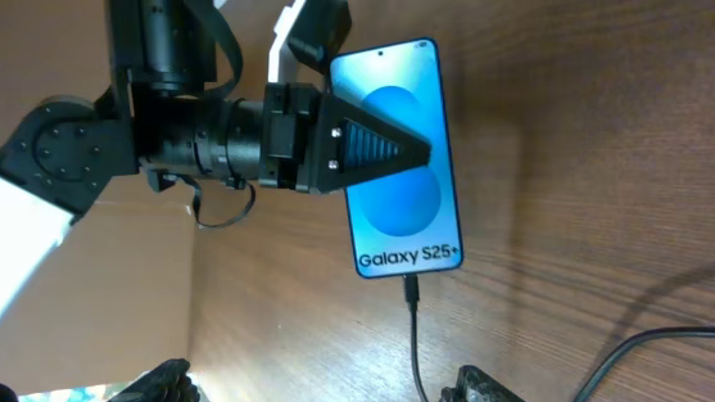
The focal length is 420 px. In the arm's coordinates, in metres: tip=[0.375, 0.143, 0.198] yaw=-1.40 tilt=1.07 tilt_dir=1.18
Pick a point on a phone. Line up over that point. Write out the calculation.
Phone: pixel (385, 77)
Going straight down, the gripper lands at: (674, 315)
Error right in the picture ≈ -0.129 m
Error up in the picture ≈ 0.150 m
Picture right, in the arm's axes = (cos(yaw), sin(yaw)) = (cos(-1.40), sin(-1.40)) = (0.170, -0.985)
Picture up, in the arm's axes = (-sin(yaw), cos(yaw)) = (0.985, 0.170)
Move = error right * picture right + error up * picture up = -0.129 * (0.170, -0.985) + 0.150 * (0.985, 0.170) = (0.126, 0.153) m
Target = tip + move = (0.375, 0.143) + (0.126, 0.153) = (0.501, 0.296) m
Length of the move = sqrt(0.126^2 + 0.153^2) = 0.198 m
Already lined up (within 0.02 m)? 0.198 >= 0.02, so no
